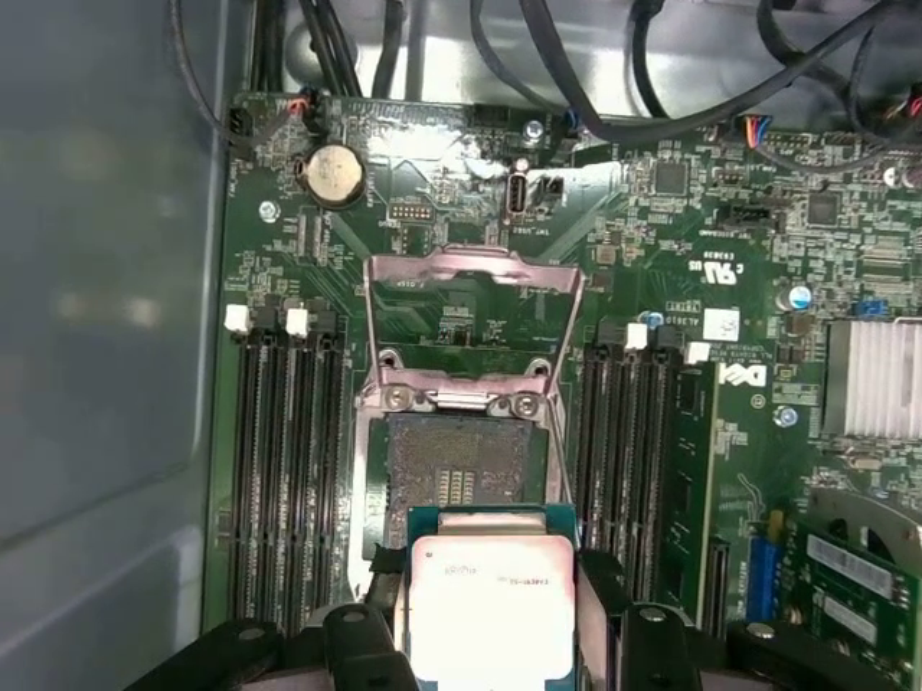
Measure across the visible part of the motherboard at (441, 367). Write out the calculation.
True size ≈ 22.6 cm
Edge pixels: (217, 360), (826, 381)
Size in pixels = sqrt((826 - 217)^2 + (381 - 360)^2) = 609 px
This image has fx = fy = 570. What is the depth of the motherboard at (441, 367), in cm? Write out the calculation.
Distance = focal length * true size / size in pixels = 570 * 22.6 / 609 = 21.2 cm
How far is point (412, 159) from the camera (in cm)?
21.0
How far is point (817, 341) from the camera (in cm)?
21.2
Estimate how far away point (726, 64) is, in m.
0.225
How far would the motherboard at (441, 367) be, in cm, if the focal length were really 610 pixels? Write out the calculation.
Distance = focal length * true size / size in pixels = 610 * 22.6 / 609 = 22.6 cm
